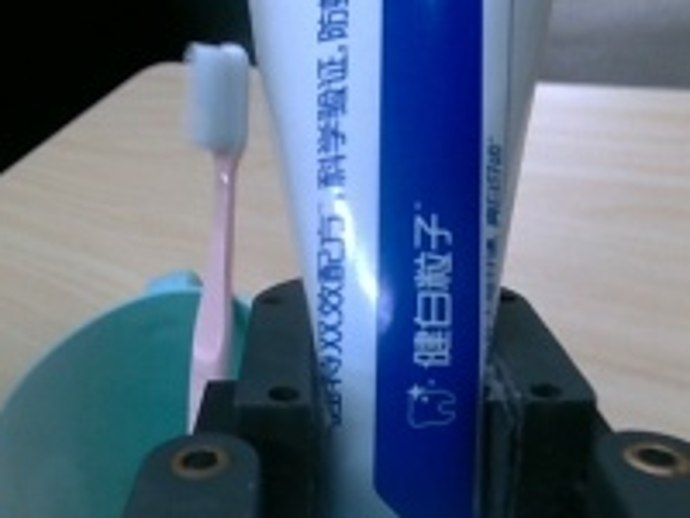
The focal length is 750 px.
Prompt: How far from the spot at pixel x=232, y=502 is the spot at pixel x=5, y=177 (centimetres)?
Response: 56.6 centimeters

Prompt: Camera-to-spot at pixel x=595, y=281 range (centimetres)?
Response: 31.9 centimeters

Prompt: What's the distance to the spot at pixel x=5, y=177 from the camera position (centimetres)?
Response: 56.4 centimeters

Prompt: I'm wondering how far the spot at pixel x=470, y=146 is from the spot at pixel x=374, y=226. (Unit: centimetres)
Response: 1.3 centimeters

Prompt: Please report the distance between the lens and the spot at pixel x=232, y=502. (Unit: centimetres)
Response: 6.3 centimeters

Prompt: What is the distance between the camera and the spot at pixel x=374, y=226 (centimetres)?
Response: 7.9 centimeters

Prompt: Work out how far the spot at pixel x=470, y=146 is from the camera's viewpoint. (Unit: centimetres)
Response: 7.9 centimeters

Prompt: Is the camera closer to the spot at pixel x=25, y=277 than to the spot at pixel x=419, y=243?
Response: no

